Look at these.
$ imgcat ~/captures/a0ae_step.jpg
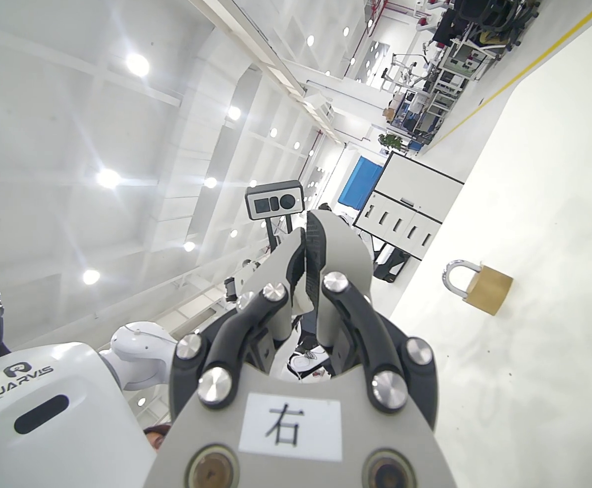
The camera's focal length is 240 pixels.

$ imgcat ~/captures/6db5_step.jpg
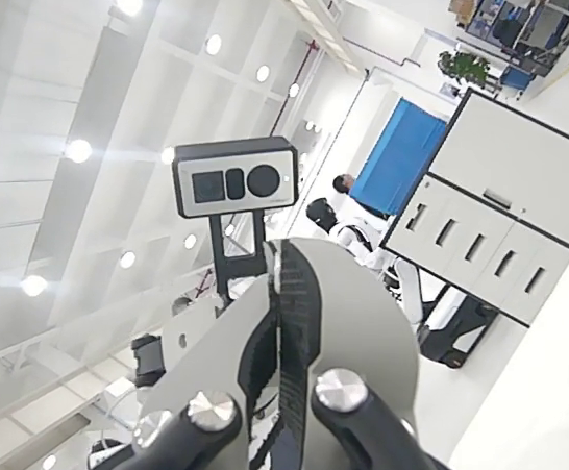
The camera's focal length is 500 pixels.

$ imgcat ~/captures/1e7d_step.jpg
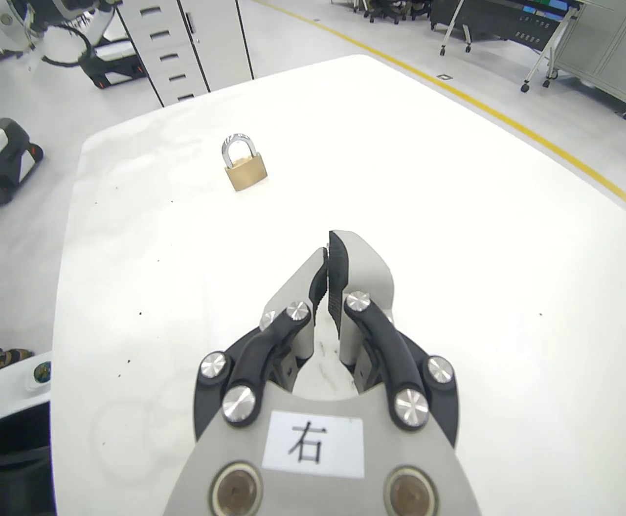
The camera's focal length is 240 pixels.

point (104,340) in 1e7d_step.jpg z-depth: 8 inches.
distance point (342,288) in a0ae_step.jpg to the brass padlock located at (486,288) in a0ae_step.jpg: 10 inches.
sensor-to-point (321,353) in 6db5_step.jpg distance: 4 inches.
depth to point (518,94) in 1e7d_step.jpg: 75 inches.
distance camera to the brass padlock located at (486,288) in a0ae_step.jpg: 10 inches.
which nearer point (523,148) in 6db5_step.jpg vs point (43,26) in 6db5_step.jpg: Point (523,148) in 6db5_step.jpg.
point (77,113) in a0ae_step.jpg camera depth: 95 inches.
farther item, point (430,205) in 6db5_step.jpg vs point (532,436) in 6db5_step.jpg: Point (430,205) in 6db5_step.jpg.
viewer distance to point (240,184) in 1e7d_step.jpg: 11 inches.
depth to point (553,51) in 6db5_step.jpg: 233 inches.
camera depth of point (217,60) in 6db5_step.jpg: 254 inches.
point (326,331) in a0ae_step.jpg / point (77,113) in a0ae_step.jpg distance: 147 inches.
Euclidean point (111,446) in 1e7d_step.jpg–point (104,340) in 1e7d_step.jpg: 3 inches.
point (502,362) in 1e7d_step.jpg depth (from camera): 6 inches.
